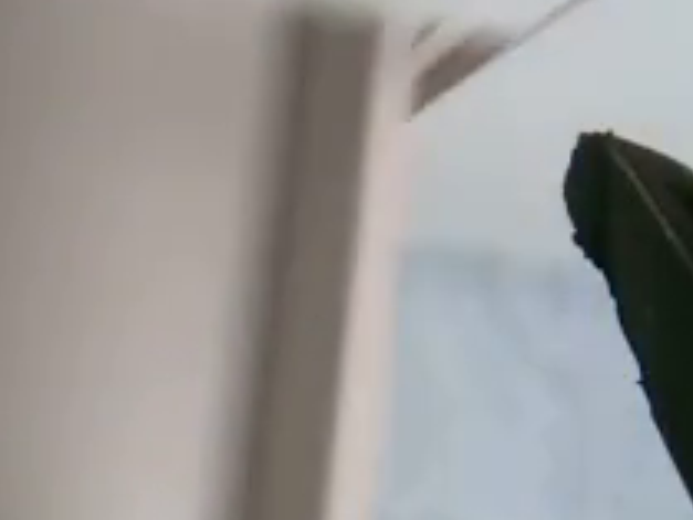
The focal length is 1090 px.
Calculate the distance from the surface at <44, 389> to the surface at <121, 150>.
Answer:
About 12.6cm.
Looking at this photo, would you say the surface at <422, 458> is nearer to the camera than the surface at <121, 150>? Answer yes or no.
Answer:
No.
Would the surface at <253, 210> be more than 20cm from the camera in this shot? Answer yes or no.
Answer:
Yes.
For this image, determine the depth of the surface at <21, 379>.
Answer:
About 52.0cm.
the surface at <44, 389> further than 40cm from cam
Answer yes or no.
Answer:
Yes.
